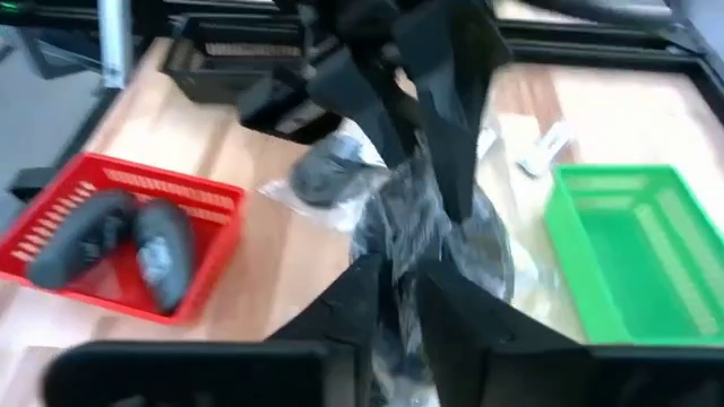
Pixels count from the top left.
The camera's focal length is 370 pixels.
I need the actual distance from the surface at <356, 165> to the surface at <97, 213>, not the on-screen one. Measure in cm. Around 22.2 cm, point to point.
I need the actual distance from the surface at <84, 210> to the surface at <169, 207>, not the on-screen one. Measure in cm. Around 5.7 cm, point to point.
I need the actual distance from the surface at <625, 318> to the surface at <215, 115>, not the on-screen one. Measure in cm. Around 44.8 cm, point to point.
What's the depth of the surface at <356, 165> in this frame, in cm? Its depth is about 37.3 cm.
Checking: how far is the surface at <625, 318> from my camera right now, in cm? About 30.0 cm.
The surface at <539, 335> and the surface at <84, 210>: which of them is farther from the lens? The surface at <84, 210> is further away.
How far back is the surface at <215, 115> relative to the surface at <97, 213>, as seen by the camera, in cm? About 14.8 cm further away.
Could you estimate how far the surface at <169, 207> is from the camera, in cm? Looks like 30.5 cm.
